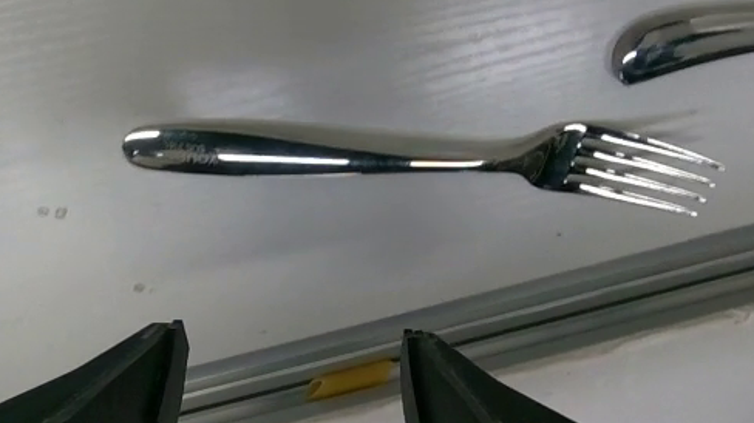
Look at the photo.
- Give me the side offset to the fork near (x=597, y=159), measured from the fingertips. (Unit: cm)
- That's 10.6cm to the right.
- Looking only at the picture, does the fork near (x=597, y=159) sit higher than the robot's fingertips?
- Yes.
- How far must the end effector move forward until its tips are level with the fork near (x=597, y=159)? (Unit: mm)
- 87mm forward.
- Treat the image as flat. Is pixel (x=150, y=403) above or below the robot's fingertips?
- Pixel (x=150, y=403) appears below the robot's fingertips in the image.
